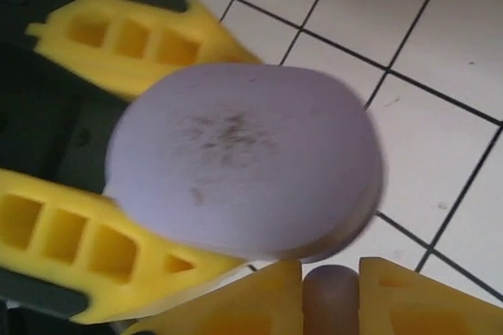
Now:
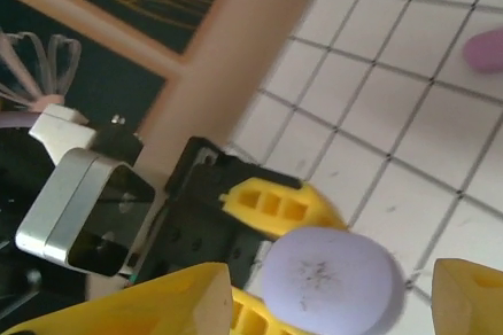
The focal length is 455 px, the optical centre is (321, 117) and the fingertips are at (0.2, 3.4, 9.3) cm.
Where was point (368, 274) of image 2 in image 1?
[325, 131]
